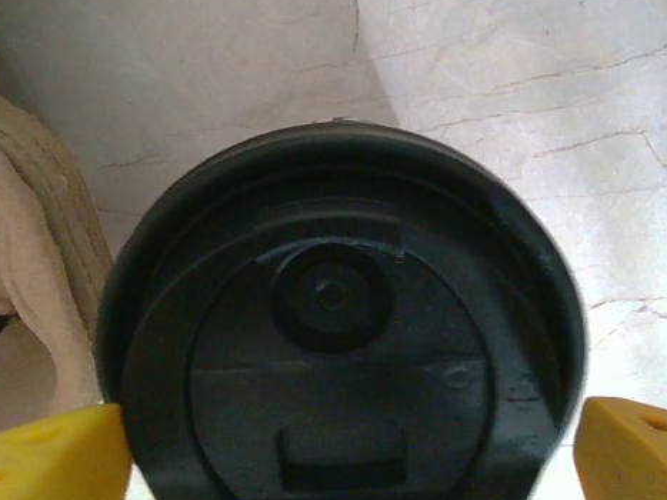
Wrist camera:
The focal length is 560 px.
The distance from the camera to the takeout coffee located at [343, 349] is 88 mm.
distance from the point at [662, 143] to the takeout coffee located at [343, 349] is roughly 166 mm
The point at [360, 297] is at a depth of 86 mm.
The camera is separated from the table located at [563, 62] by 185 mm.
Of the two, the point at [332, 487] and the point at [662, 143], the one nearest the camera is the point at [332, 487].
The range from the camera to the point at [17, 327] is 188 mm.
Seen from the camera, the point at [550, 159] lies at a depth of 198 mm.
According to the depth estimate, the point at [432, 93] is 190 mm from the camera.
